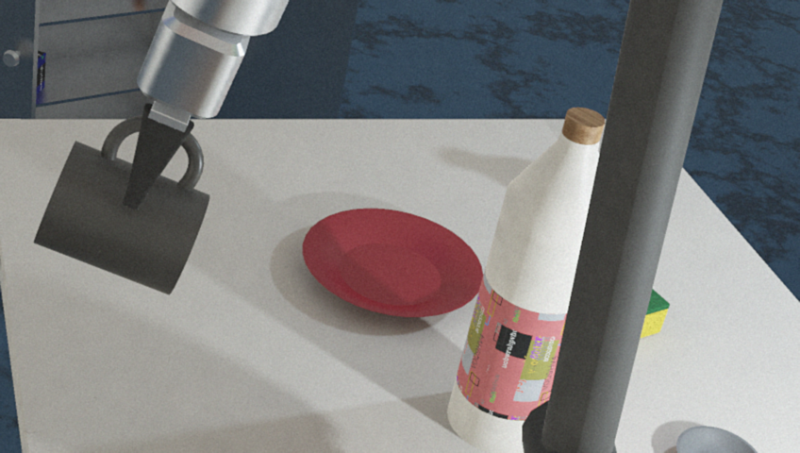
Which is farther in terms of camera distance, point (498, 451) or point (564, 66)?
point (564, 66)

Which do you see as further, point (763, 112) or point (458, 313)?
point (763, 112)

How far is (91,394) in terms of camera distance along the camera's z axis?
3.665 feet

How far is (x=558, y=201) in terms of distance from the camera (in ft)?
3.35

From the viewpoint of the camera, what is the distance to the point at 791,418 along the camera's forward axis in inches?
49.82

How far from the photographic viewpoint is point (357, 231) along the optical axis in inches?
54.08

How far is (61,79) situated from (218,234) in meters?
1.49

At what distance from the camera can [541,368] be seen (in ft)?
3.60

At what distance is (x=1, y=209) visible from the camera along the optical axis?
1.31 meters

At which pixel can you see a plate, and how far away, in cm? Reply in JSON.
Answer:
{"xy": [392, 262], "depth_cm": 135.1}

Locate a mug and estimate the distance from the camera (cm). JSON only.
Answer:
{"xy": [118, 228], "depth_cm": 81.3}

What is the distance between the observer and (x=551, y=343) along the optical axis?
108.5 centimetres

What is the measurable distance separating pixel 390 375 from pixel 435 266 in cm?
18.2

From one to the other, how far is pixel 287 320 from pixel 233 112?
1.62 meters

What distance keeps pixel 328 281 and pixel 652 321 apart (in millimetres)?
322

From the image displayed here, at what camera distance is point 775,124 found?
3.57 m

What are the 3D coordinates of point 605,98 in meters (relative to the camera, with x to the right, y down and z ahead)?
(0.539, -0.336, 3.510)

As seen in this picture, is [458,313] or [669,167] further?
[458,313]

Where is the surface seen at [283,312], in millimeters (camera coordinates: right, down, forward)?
(-110, 81, 1257)
